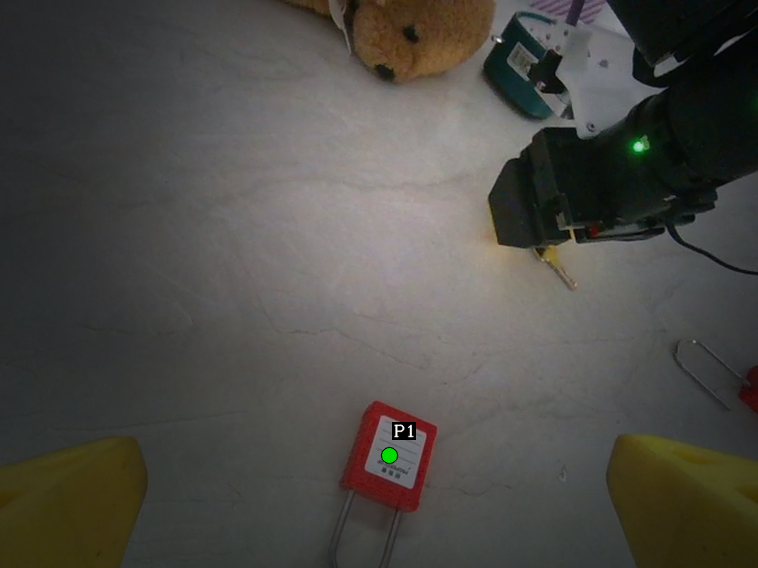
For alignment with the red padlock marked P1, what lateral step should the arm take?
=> right 8mm
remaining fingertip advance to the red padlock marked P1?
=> about 107mm
